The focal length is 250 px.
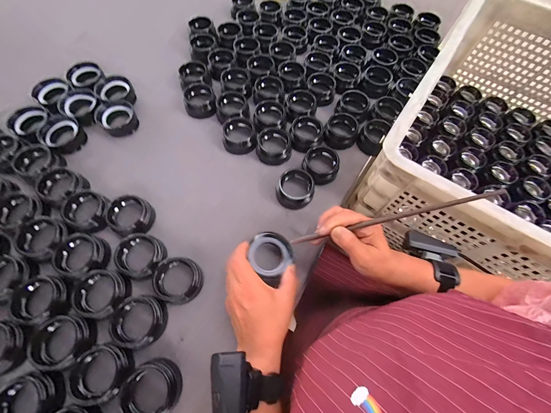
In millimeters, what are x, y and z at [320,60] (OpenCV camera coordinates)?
(107, -348, 595)

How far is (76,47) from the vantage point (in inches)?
27.60

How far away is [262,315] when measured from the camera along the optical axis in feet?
0.983

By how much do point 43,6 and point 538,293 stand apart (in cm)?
118.5

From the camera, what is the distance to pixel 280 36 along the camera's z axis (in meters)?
0.602

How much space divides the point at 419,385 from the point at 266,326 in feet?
0.530

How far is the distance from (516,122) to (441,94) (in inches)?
7.61

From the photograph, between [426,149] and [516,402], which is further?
[426,149]

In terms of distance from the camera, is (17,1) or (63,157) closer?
(63,157)

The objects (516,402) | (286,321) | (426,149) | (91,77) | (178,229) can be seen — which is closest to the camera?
(516,402)

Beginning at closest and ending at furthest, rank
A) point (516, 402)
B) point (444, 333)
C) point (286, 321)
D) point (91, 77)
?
point (516, 402) < point (444, 333) < point (286, 321) < point (91, 77)

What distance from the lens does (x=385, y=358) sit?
220 mm

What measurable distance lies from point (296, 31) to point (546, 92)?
2.068ft

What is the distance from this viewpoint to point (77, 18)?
701mm

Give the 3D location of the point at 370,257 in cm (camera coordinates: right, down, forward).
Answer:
(11.9, 6.4, 31.4)

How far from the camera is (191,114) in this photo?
517 mm

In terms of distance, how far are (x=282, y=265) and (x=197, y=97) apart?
1.272 feet

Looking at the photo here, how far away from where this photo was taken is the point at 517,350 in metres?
0.186

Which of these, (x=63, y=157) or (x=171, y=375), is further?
(x=63, y=157)

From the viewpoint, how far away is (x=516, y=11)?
538 millimetres

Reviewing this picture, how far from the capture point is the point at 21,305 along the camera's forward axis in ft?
1.110

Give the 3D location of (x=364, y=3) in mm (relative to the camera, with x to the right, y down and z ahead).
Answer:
(249, -570, 700)

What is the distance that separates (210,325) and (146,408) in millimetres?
116
